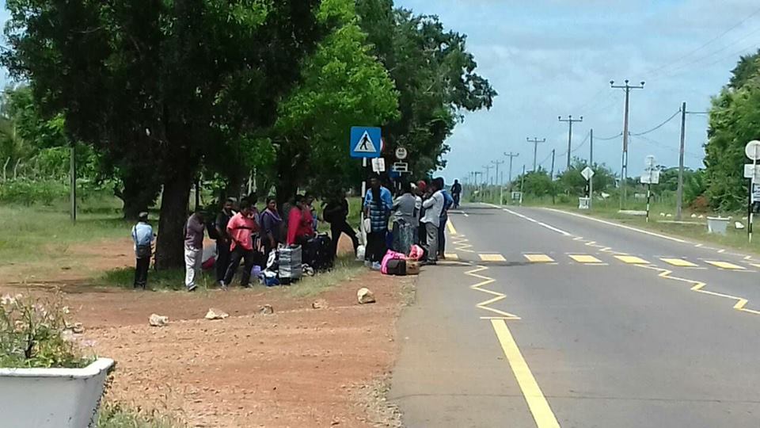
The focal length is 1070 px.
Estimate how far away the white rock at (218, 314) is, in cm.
1494.5
